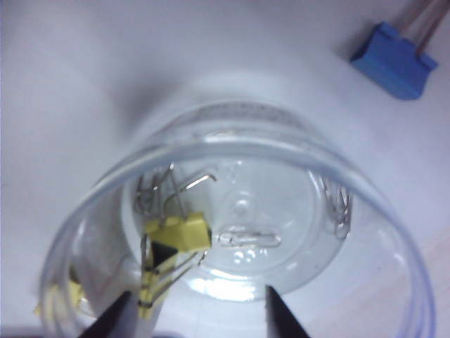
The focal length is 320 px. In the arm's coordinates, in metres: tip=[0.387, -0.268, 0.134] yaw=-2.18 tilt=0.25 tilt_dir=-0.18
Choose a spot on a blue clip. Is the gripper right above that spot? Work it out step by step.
Blue clip: at (387, 58)
Spot straight below the gripper: (222, 224)
Error right in the image ~ 0.056 m
Error up in the image ~ 0.071 m
Image right, in the arm's axes = (cos(yaw), sin(yaw)) = (cos(-2.18), sin(-2.18)) = (-0.572, -0.820)
Image up, in the arm's axes = (-sin(yaw), cos(yaw)) = (0.820, -0.572)
Move = error right * image right + error up * image up = 0.056 * (-0.572, -0.820) + 0.071 * (0.820, -0.572) = (0.026, -0.087) m
New position = tip + move = (0.387, -0.268) + (0.026, -0.087) = (0.413, -0.355) m
Distance to move = sqrt(0.026**2 + (-0.087)**2) = 0.091 m
Lined up (within 0.02 m)? 0.091 >= 0.02, so no
